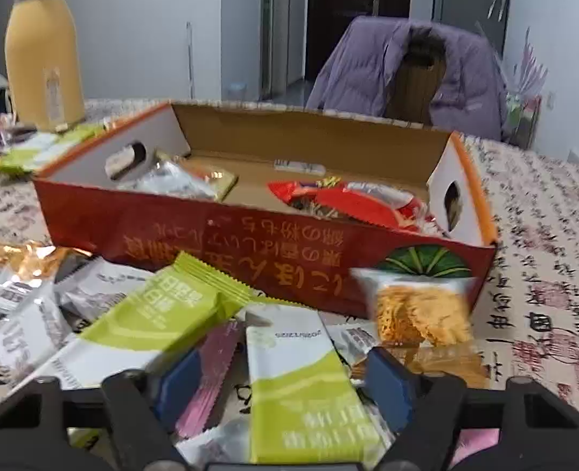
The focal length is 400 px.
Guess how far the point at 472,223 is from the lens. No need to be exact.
10 inches

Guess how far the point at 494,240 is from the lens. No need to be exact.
8 inches

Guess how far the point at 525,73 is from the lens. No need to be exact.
74 inches

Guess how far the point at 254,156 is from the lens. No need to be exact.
18 inches

